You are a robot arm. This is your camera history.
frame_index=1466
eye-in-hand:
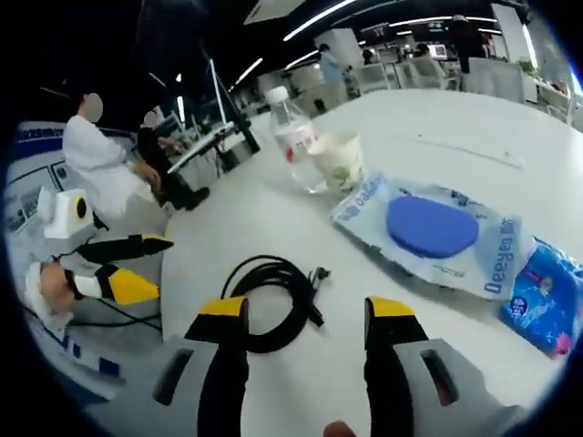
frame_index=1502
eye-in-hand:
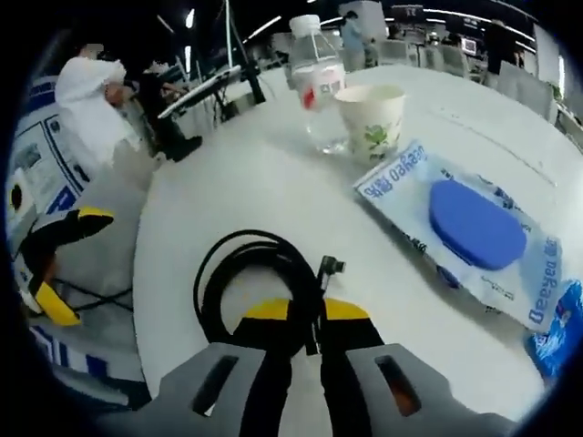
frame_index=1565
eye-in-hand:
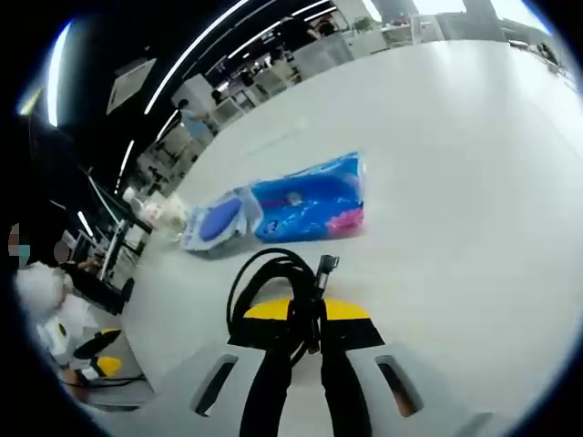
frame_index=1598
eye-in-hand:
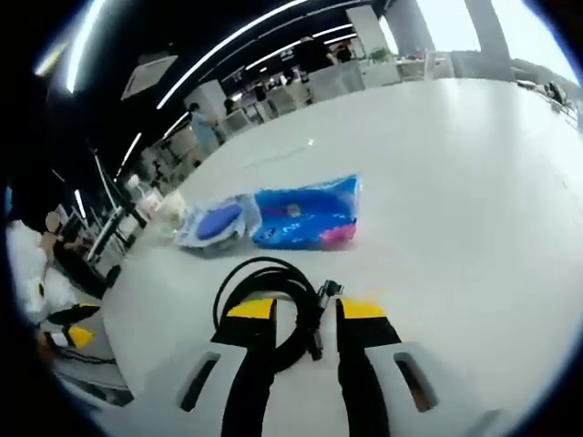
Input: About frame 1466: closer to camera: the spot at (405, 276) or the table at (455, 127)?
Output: the spot at (405, 276)
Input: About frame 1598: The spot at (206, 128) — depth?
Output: 123.5 inches
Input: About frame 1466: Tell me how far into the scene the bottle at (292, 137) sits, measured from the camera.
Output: 10.1 inches
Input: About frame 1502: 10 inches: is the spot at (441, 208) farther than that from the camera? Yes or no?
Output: no
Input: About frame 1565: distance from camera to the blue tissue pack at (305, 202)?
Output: 8.5 inches
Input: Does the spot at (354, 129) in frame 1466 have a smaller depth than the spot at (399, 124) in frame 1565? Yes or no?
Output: no
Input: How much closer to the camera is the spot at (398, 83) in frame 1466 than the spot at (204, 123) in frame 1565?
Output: 20.1 inches
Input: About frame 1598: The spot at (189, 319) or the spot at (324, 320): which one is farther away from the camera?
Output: the spot at (189, 319)
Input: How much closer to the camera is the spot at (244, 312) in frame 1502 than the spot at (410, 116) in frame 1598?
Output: 8.4 inches
